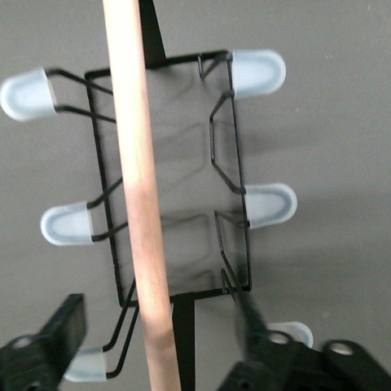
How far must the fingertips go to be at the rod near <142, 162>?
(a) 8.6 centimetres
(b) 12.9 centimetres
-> a
